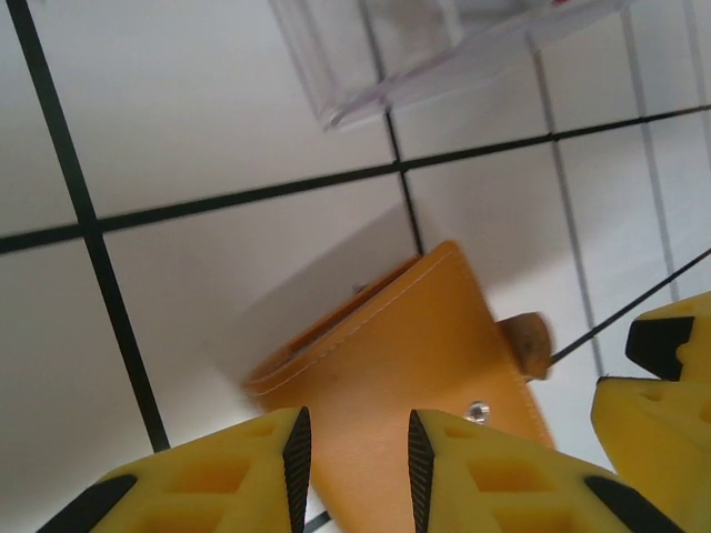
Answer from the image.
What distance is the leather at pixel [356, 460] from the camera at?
Maybe 124 mm.
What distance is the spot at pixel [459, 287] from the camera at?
Maybe 137 mm.
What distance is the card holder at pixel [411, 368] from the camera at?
Maybe 130 mm.
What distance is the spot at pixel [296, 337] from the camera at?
Maybe 133 mm.
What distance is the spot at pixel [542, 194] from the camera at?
Maybe 205 mm.
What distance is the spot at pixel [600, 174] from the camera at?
Maybe 235 mm.
